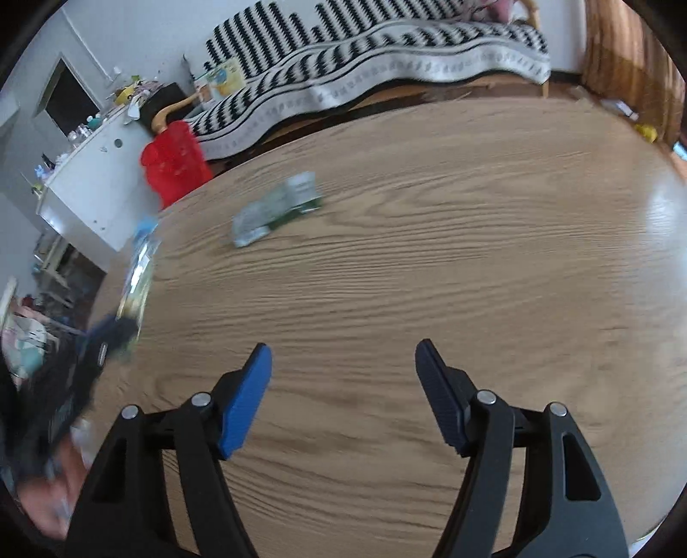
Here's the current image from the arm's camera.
- Where in the image do you see a red bin, and how far from the camera (in cm)? Write 'unknown' for anything that's not in the picture.
- (174, 161), 84.3 cm
